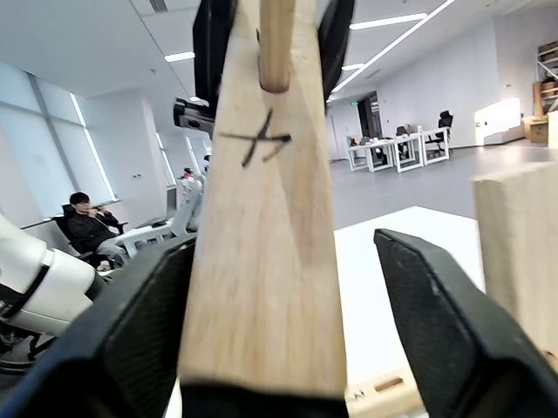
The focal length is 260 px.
The depth of the surface at x=45, y=282 is 23.2 centimeters.
The distance from the camera to the surface at x=13, y=321 minus the distance to the surface at x=194, y=269 comes out to 15.8 centimeters.
From the look of it, the surface at x=45, y=264 is 23.7 centimeters from the camera.
Measured from the camera, the farther of the surface at x=302, y=78 and the surface at x=238, y=222 is the surface at x=302, y=78.
Relative to the camera, the surface at x=323, y=387 sits at a depth of 6.3 centimeters.
